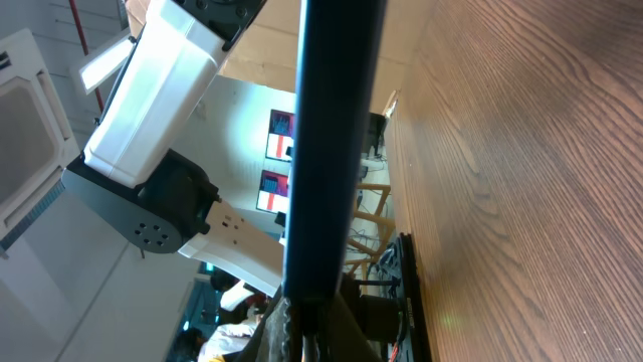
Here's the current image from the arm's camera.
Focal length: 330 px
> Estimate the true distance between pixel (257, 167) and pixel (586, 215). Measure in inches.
164.0 in.
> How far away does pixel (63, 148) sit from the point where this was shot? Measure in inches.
101.5 in.
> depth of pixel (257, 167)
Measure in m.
4.288 m.
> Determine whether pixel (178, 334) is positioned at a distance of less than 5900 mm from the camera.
Yes.
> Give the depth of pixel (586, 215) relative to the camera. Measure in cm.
25.0 cm.
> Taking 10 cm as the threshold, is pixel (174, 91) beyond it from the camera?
Yes.
